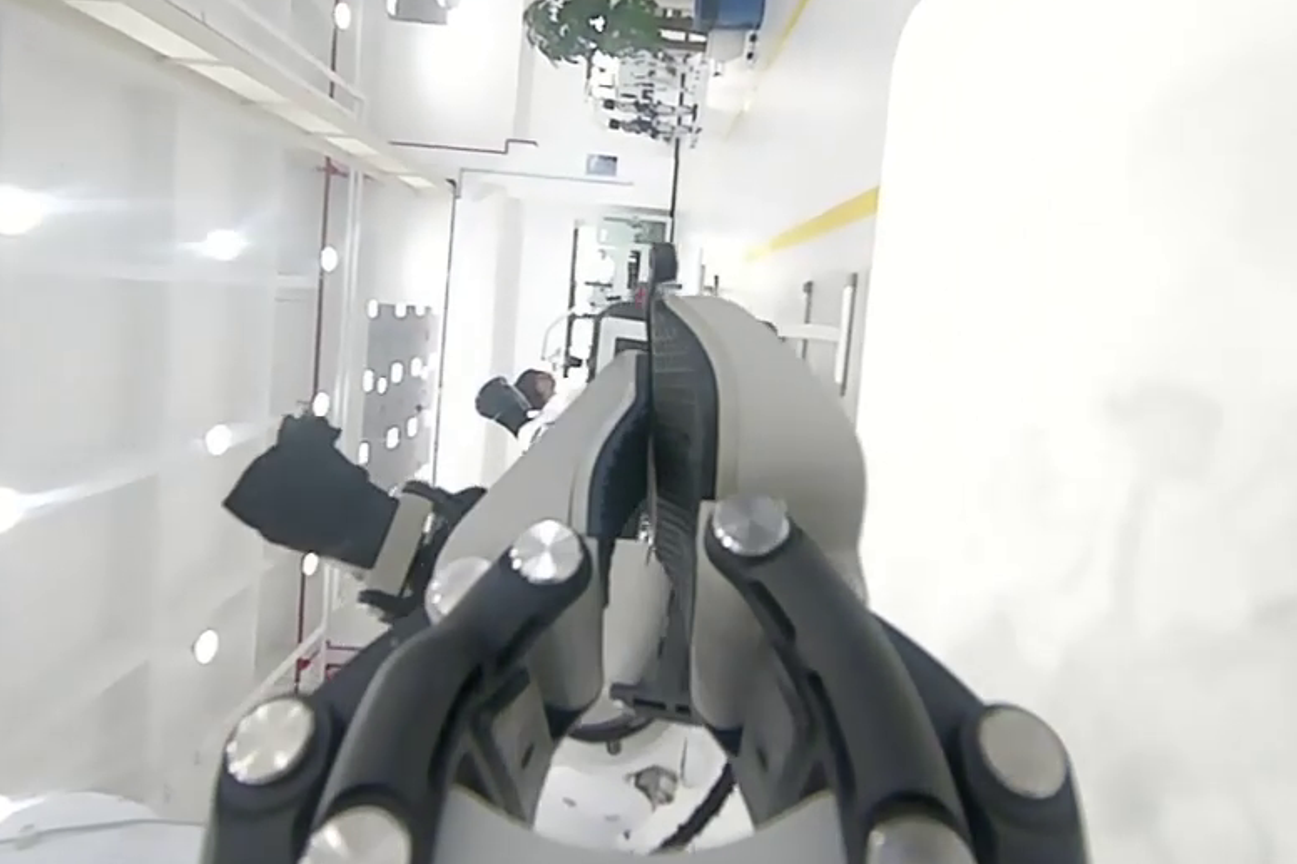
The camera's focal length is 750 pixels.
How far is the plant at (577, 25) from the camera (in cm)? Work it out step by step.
Actual size ≈ 105.4 cm
Opposite edges: (527, 33), (666, 13)
Size in pixels = √((666 - 527)² + (33 - 13)²) = 140 px
Distance = focal length × actual size / size in pixels = 750 × 105.4 / 140 = 564.6 cm
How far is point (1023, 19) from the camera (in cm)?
43.8
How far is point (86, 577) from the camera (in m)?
4.844
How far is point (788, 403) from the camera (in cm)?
10.3
